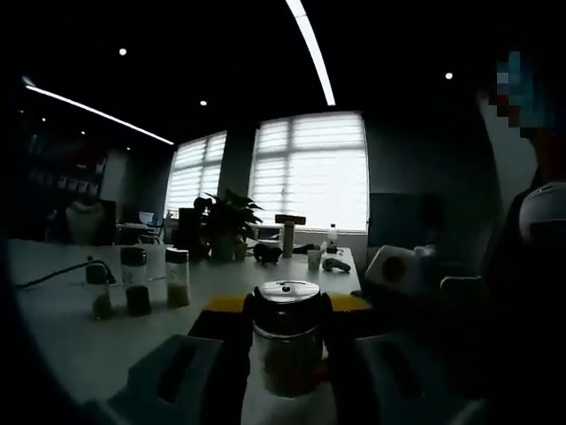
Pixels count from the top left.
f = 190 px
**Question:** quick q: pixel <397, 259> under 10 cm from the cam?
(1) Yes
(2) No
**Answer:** (2) No

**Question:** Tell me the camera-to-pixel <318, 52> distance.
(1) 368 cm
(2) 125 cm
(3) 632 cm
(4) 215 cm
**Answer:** (2) 125 cm

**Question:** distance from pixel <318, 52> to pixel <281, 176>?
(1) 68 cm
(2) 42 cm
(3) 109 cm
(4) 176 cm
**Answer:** (4) 176 cm

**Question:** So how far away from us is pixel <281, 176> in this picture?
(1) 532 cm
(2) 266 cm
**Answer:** (2) 266 cm

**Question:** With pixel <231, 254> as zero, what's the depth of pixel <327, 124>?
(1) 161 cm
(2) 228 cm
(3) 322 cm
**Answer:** (1) 161 cm

